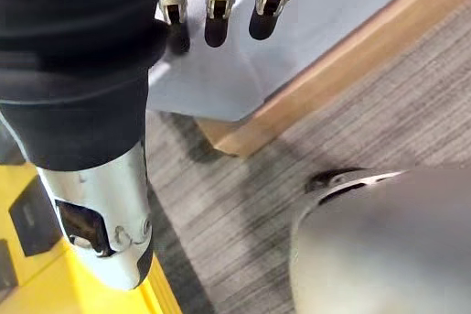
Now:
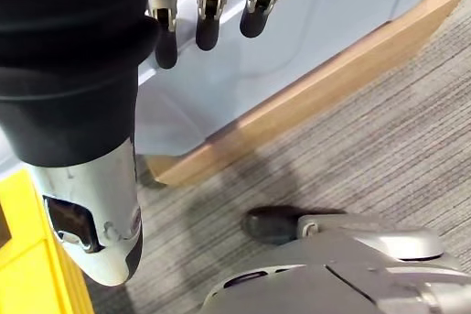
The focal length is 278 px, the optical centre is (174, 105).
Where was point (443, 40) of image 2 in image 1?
out of view
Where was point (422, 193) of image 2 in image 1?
out of view
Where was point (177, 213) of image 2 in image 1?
[234, 184]
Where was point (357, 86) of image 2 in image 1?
[421, 31]
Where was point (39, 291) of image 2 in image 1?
hidden
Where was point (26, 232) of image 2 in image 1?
hidden
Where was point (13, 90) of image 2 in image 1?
on the gripper
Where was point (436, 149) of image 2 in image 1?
out of view
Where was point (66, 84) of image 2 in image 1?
on the gripper
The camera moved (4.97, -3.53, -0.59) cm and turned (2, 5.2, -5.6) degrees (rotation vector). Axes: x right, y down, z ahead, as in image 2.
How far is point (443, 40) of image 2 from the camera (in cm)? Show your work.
Match in image 1: out of view, so can't triangulate
Depth by eye ≈ 53.8 cm
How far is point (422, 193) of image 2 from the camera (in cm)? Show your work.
Match in image 1: out of view, so can't triangulate
Depth by eye ≈ 48.3 cm
